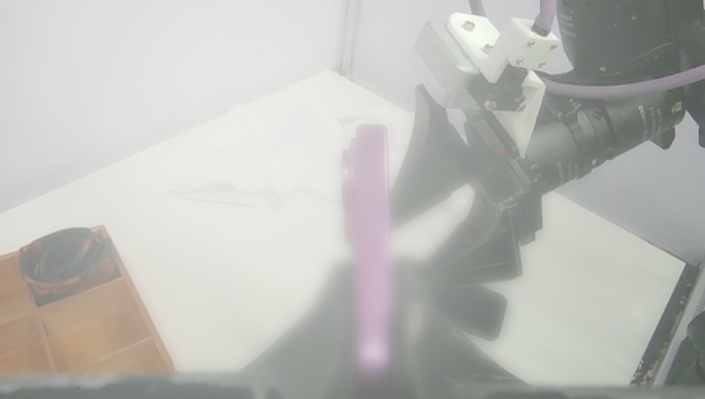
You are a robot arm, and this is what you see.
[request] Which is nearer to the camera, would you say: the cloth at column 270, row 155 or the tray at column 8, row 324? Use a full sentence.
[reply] In this photo, of the cloth at column 270, row 155 and the tray at column 8, row 324, the one closer to the camera is the tray.
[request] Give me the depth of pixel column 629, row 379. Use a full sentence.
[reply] Seen from the camera, pixel column 629, row 379 lies at a depth of 59.6 centimetres.
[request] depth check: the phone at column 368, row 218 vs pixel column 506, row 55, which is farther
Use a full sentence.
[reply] In terms of distance to the camera, between the phone at column 368, row 218 and pixel column 506, row 55 the larger belongs to pixel column 506, row 55.
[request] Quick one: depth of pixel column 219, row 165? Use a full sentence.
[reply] Pixel column 219, row 165 is at a depth of 78.8 centimetres.
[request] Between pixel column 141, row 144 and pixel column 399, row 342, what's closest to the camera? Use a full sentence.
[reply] Between pixel column 141, row 144 and pixel column 399, row 342, the one that comes first in depth is pixel column 399, row 342.
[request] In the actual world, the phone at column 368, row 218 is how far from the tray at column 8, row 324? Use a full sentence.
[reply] The phone at column 368, row 218 and the tray at column 8, row 324 sit about 53.3 centimetres from each other.
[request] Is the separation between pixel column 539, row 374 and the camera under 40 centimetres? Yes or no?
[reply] No.
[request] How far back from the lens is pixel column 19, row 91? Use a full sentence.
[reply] The camera is separated from pixel column 19, row 91 by 64.5 centimetres.
